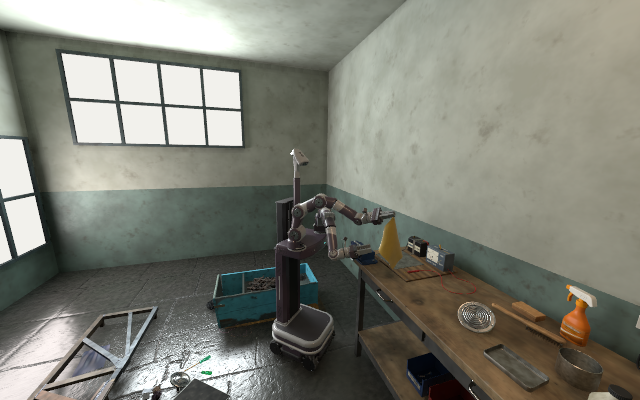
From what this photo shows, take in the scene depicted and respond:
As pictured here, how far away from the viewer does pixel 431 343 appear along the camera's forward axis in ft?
3.639

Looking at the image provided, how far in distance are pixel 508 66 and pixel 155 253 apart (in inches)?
172.01

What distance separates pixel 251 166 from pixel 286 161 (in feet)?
1.821

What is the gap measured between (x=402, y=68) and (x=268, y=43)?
1.680m

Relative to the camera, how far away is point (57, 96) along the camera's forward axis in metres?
2.822

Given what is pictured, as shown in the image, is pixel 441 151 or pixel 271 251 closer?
pixel 441 151

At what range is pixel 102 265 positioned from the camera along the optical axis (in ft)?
10.839

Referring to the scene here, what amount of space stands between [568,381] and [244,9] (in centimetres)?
310.1

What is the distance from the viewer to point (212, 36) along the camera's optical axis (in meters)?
2.644

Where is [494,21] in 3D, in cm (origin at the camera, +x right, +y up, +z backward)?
(97.3, 99.5, -131.0)

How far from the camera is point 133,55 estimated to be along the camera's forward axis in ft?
9.729

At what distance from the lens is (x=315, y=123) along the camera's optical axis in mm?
3839

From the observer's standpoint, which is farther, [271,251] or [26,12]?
[271,251]

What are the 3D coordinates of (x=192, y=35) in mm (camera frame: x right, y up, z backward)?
(-1426, 1840, -2628)

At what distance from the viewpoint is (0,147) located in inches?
97.22

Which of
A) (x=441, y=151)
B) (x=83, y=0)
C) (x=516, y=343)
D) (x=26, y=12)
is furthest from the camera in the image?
(x=26, y=12)

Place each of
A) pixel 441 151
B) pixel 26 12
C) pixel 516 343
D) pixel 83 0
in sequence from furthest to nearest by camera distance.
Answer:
pixel 26 12
pixel 83 0
pixel 441 151
pixel 516 343

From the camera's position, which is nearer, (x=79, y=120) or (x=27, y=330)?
(x=27, y=330)

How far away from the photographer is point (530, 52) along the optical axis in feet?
3.794

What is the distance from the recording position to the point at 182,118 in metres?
3.248

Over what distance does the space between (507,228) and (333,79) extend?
313.8 cm

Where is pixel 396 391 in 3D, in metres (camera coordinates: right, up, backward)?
(0.458, -1.148, -1.408)

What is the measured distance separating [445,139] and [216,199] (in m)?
3.168
